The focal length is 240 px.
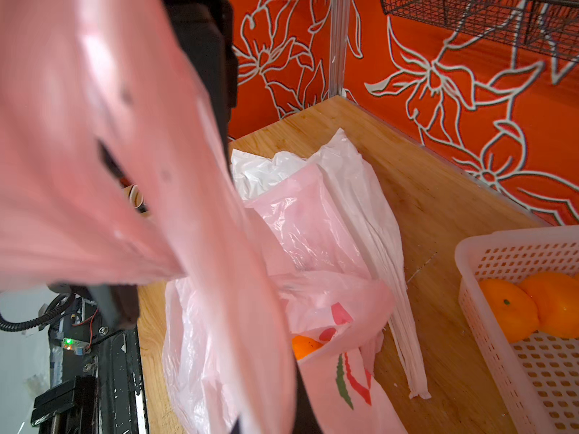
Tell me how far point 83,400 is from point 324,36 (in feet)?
3.06

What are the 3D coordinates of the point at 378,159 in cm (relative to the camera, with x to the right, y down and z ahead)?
(21.7, -13.3, 61.1)

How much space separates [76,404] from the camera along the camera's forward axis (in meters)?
0.32

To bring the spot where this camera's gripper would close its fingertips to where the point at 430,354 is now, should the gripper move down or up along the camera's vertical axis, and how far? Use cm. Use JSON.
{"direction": "down", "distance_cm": 13.3}

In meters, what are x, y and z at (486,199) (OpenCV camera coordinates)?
(0.394, -0.033, 0.514)

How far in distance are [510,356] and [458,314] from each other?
13.0 centimetres

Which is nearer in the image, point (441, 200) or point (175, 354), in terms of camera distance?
point (175, 354)

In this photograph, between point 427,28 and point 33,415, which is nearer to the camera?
point 33,415

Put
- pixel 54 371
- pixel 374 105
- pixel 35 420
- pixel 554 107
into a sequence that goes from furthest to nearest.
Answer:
pixel 374 105 > pixel 554 107 > pixel 54 371 > pixel 35 420

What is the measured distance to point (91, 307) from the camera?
1.386 ft

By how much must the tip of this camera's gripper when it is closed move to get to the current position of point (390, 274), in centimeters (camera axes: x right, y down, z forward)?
(16.6, 3.8, 30.8)

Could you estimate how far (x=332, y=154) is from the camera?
0.51 meters

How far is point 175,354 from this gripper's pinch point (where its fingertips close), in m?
0.30

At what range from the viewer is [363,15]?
25.60 inches

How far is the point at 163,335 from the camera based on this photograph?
0.40m

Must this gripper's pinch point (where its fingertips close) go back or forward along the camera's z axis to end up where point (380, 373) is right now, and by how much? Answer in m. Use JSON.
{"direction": "forward", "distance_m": 0.254}

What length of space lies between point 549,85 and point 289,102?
0.59 metres

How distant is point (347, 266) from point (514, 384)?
0.713 ft

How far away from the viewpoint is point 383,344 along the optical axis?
0.37 meters

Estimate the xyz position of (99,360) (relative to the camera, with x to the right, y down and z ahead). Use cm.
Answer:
(-31.0, 21.7, 38.3)

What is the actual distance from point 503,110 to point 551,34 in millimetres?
118

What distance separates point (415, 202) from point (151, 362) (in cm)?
55.8

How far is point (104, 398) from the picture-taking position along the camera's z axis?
351 millimetres

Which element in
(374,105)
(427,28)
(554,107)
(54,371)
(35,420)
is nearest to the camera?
(35,420)

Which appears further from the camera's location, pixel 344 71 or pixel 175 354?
pixel 344 71

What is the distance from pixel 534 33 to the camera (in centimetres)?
39.5

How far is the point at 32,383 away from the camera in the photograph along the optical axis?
1.205 feet
